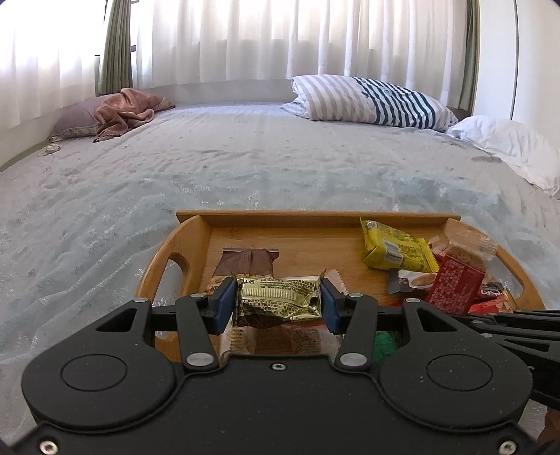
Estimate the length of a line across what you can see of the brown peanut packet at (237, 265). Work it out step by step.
Real size ≈ 5.8 cm
Edges: (213, 272), (278, 255)
Size in pixels = √((278 − 213)² + (272 − 255)²) = 67 px
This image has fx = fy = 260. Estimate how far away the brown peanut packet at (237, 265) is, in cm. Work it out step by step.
Depth = focal length × real size / size in pixels = 260 × 5.8 / 67 = 22.5 cm
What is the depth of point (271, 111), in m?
1.126
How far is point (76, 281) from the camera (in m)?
0.188
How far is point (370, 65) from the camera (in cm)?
134.9
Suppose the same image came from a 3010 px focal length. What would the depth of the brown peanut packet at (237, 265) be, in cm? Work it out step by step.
Depth = focal length × real size / size in pixels = 3010 × 5.8 / 67 = 260.6 cm
